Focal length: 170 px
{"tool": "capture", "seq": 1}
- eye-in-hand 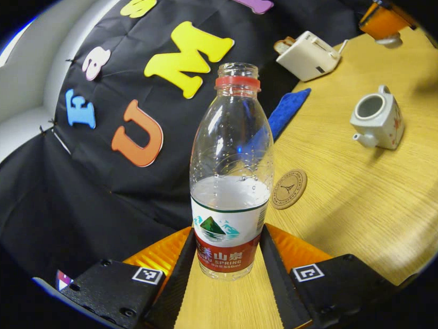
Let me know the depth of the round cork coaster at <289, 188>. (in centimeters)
29.4 cm, roughly.
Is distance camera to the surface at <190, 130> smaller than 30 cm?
No
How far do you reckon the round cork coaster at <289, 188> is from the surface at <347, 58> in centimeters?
approx 52.9 cm
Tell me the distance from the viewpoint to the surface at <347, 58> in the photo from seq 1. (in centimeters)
Roughly 32.3 cm.
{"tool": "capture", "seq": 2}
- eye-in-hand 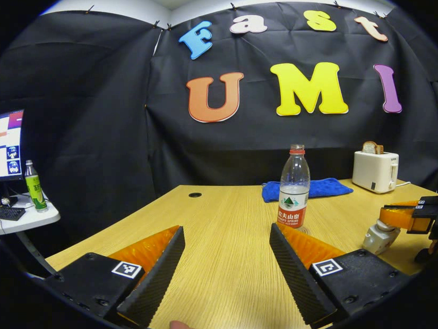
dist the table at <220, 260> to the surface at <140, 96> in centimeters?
Best guess: 89.8 cm.
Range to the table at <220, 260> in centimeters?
Looks like 24.6 cm.
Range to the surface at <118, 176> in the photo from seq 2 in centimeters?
I'd say 69.7 cm.
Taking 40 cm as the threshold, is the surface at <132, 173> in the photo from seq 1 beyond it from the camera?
Yes
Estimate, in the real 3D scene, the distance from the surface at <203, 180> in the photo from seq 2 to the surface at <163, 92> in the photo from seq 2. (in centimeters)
approx 55.9 cm
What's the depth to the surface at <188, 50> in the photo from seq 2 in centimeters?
The depth is 76.3 cm.
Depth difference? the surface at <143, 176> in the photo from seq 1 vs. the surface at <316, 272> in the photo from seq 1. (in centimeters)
Approximately 69.4 cm.
